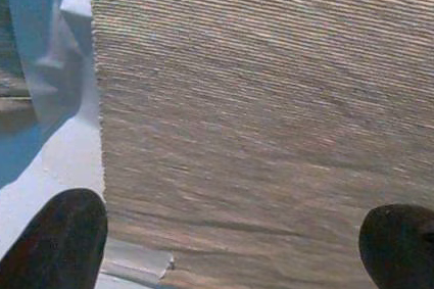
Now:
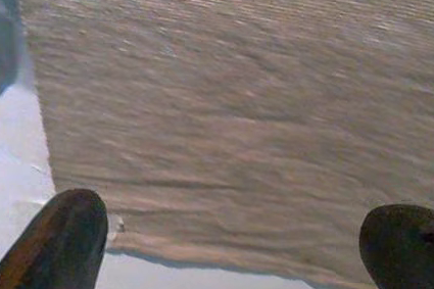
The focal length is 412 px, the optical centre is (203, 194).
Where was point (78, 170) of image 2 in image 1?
[133, 205]
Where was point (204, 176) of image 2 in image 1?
[267, 220]
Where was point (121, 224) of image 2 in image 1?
[171, 261]
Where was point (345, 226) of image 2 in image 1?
hidden
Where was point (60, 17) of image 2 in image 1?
[134, 55]
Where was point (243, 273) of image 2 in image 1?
out of view
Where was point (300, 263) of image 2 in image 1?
out of view
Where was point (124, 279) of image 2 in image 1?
out of view
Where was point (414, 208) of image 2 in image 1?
on the gripper
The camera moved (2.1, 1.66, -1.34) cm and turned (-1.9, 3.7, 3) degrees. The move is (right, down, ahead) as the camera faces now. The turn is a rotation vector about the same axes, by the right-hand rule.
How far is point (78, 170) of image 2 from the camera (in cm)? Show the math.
Same point in image 1: (133, 205)
Lens distortion: small
Corrected for the turn = (133, 205) rotated by (1.9, -3.7, -3) degrees = (106, 196)
Parallax in x = 106 - 78 = 28 px
Pixels from centre = 106 - 203 = -97 px
Depth = (focal length * move right - pixels from centre * move ahead) / parallax = (412 * 2.1 - (-97) * (-1.34)) / 28 = (865.2 - 129.98) / 28 = 735.22 / 28 = 26.3 cm
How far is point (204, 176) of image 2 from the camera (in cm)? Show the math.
Same point in image 1: (267, 220)
Lens distortion: small
Corrected for the turn = (267, 220) rotated by (1.9, -3.7, -3) degrees = (241, 203)
Parallax in x = 241 - 204 = 37 px
Pixels from centre = 241 - 203 = 38 px
Depth = (focal length * move right - pixels from centre * move ahead) / parallax = (412 * 2.1 - 38 * (-1.34)) / 37 = (865.2 - (-50.92)) / 37 = 916.12 / 37 = 24.8 cm
